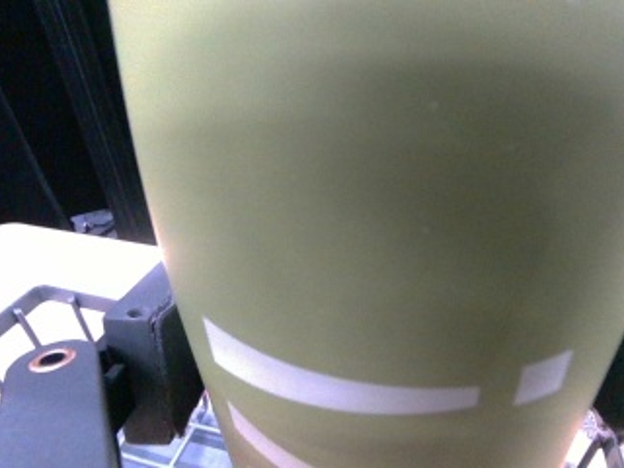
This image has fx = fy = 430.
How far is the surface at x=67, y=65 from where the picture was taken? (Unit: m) 1.29 m
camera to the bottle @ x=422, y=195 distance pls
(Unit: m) 0.04 m
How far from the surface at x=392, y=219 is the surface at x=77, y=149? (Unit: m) 1.60 m
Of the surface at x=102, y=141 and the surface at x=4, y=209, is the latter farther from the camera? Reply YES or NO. NO
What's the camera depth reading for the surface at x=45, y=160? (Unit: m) 1.33 m
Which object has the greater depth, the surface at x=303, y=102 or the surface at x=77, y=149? the surface at x=77, y=149
